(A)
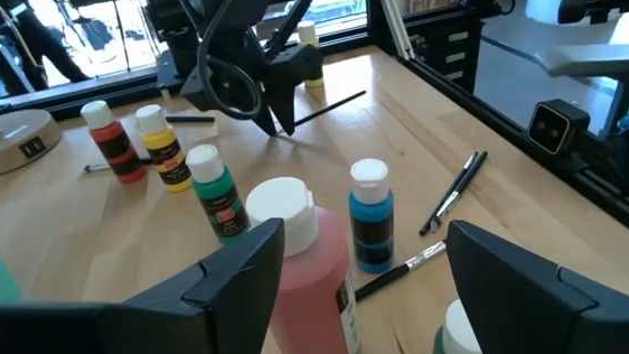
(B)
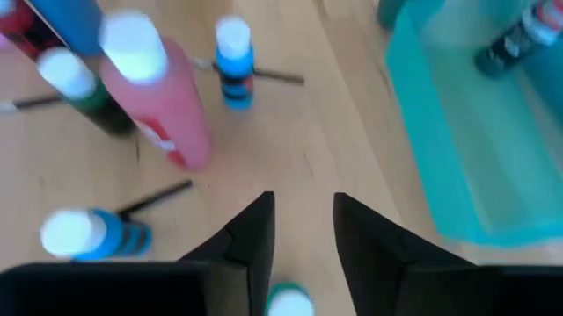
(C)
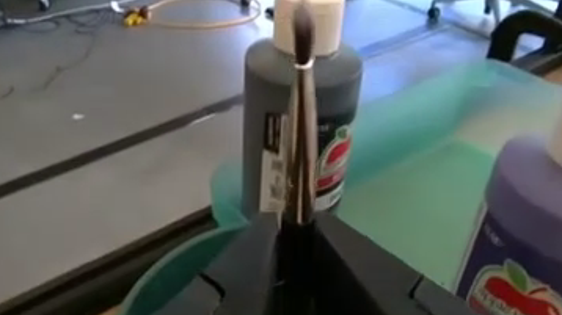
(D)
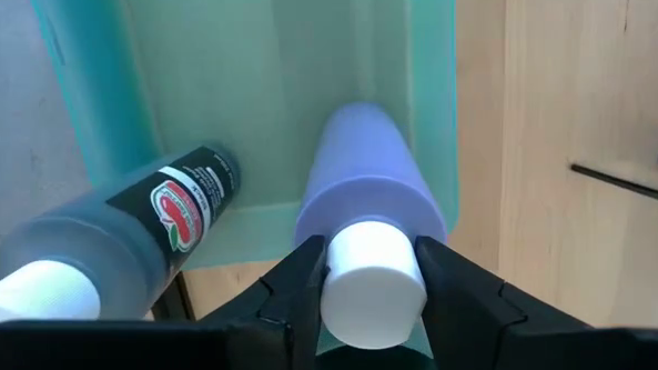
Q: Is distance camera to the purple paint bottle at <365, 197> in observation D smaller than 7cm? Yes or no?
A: No.
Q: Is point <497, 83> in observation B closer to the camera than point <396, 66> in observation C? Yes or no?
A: Yes.
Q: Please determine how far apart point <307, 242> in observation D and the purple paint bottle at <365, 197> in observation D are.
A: 2.2cm.
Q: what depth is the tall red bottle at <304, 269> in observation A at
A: 15.0cm.
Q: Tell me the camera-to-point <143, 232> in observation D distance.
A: 12.6cm.
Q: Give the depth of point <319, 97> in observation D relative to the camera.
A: 23.1cm.
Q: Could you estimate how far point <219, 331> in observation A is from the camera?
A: 6.3cm.
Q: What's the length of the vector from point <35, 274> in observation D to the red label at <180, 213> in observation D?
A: 5.6cm.
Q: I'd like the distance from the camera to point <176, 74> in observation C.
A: 222.0cm.
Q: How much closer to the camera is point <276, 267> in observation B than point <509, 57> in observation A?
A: 222.9cm.
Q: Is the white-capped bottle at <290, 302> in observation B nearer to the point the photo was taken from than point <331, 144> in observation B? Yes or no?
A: Yes.
